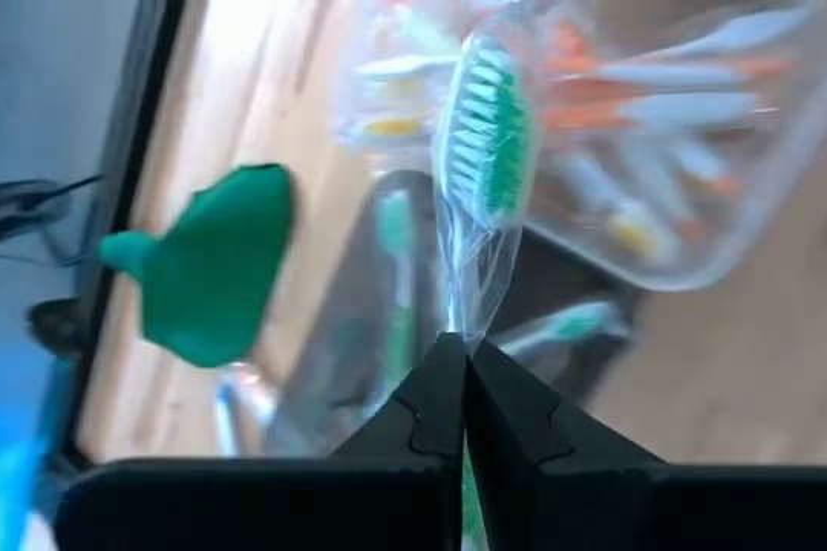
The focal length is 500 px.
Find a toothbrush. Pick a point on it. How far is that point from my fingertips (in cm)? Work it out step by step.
Where the fingertips would meet: pixel (461, 366), depth ≈ 11.0 cm
Toothbrush: pixel (659, 184), depth ≈ 23.3 cm
Forward = object depth - fingertip depth = 23.3 - 11.0 = 12.3 cm
Right of the fingertips ≈ 10.5 cm
Down from the fingertips ≈ -6.4 cm
Total distance = √(forward² + right² + down²) = √(12.3² + 10.5² + (-6.4)²) = 17.4 cm
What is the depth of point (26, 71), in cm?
200.8
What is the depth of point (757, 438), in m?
0.252
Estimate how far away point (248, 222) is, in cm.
36.0
